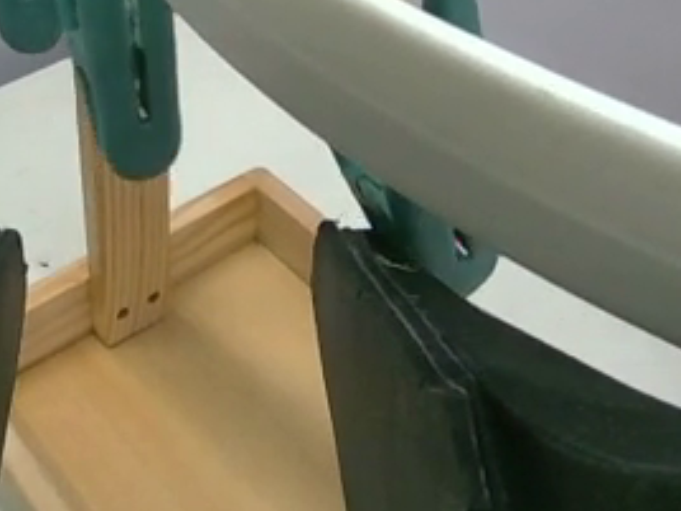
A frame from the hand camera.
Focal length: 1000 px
Would you say the surface at x=260, y=316 is behind the surface at x=57, y=502, depth-wise, from the camera's view? Answer yes or no.
yes
Using depth, how far is the surface at x=260, y=316 from the surface at x=672, y=143? [centimetres]
I'd say 52.9 centimeters.
What is the distance between the camera and the surface at x=199, y=339? [centimetres]
Looks like 59.0 centimeters.
Work out how far the surface at x=641, y=26 is from the camera's viewpoint. [centimetres]
I'd say 59.2 centimeters.
